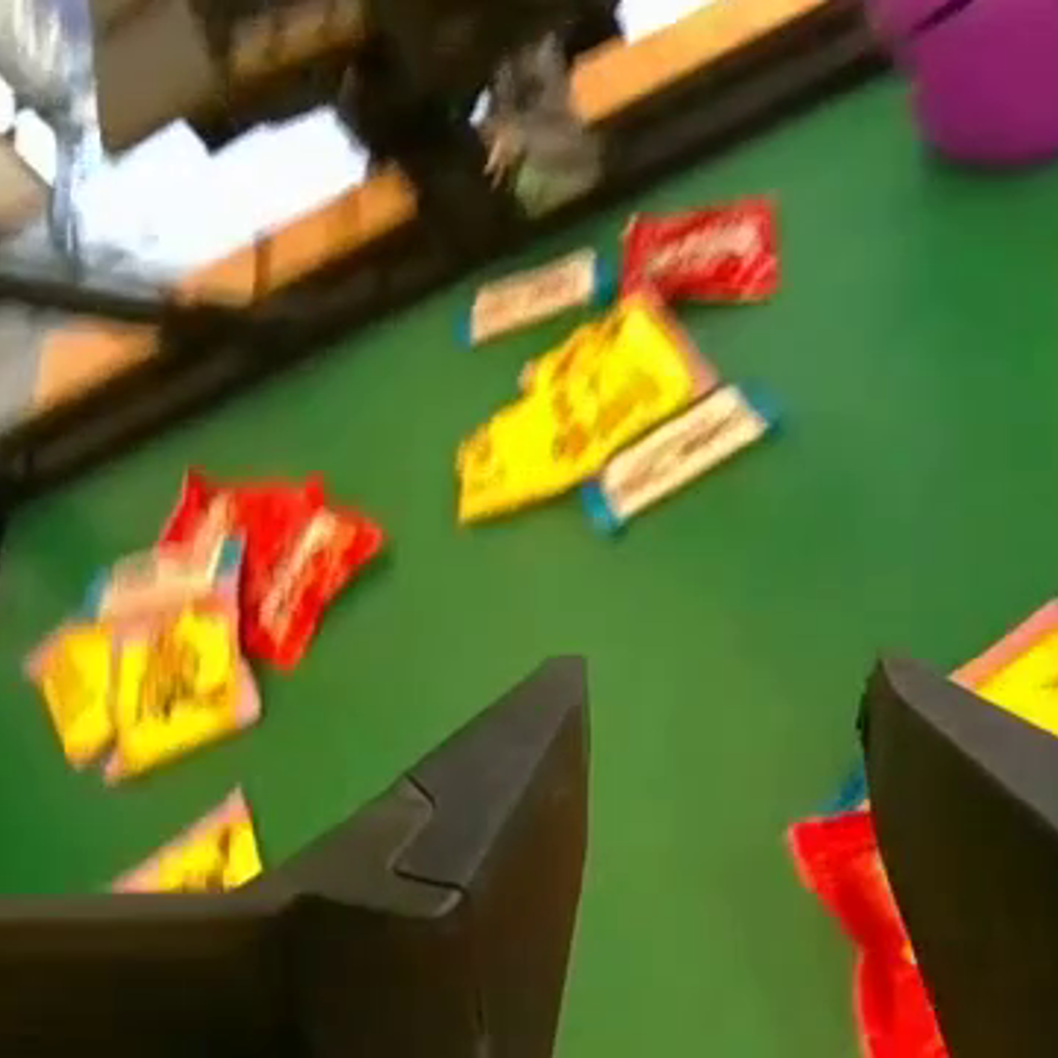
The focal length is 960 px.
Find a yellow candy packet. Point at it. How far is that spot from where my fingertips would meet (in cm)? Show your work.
Where the fingertips would meet: pixel (739, 693), depth ≈ 10.9 cm
Yellow candy packet: pixel (624, 371), depth ≈ 46.7 cm
Ahead = object depth − fingertip depth = 46.7 − 10.9 = 35.8 cm
Right of the fingertips ≈ -2.1 cm
Down from the fingertips ≈ -9.6 cm
Distance = √(ahead² + right² + down²) = √(35.8² + (-2.1)² + (-9.6)²) = 37.1 cm
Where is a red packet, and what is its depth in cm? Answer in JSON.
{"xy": [697, 254], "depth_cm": 49.7}
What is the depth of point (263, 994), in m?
0.035
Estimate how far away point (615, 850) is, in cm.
34.0
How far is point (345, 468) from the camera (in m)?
0.514
